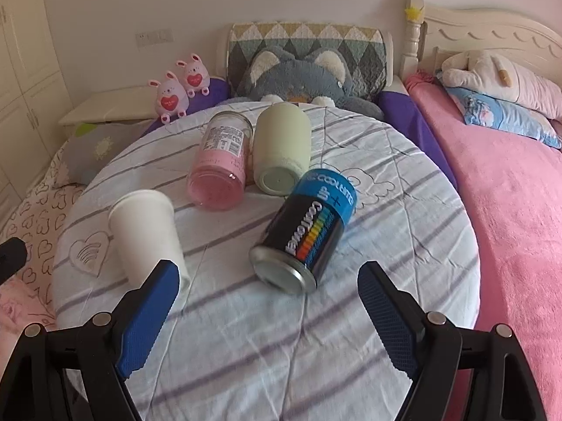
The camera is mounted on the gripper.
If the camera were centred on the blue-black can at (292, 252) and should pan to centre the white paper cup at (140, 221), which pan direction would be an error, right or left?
right
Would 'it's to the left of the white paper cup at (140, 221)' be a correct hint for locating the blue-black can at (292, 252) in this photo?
no
